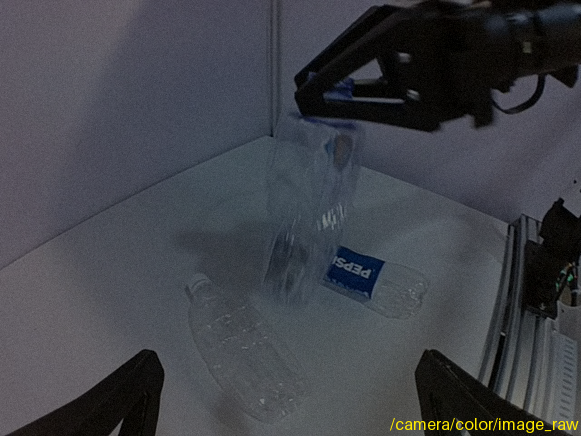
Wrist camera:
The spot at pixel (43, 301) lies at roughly 14.4 in from the camera.
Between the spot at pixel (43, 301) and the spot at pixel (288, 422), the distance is 16.0 in.
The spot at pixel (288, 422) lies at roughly 10.6 in from the camera.
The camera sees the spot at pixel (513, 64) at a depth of 4.9 in.
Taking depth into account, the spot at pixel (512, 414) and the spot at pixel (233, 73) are 31.9 in apart.
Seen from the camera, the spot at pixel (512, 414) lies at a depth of 1.9 in.
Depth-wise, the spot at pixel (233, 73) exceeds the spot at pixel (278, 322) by 13.7 in.
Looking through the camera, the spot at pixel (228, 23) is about 25.2 in away.
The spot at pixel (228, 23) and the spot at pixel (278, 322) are 26.3 in apart.
